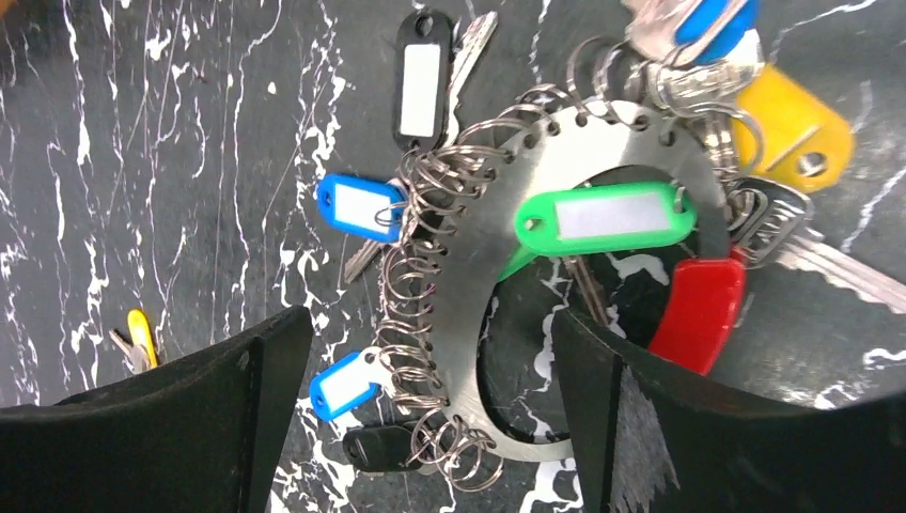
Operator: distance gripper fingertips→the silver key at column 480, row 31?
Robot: about 92 mm
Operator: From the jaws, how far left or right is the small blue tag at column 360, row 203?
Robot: left: 27 mm
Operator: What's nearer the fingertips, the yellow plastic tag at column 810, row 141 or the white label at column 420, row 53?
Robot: the white label
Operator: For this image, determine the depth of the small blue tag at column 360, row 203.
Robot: about 178 mm
